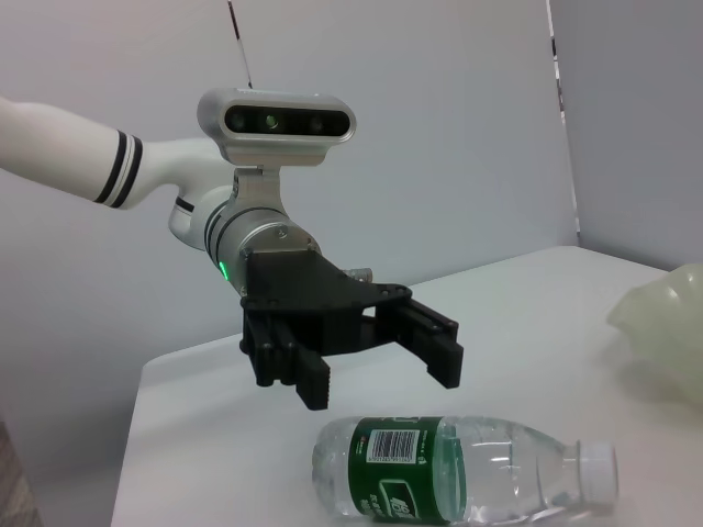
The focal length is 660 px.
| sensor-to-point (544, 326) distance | 67.7 cm |
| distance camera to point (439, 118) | 88.0 cm |
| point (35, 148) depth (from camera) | 44.9 cm |
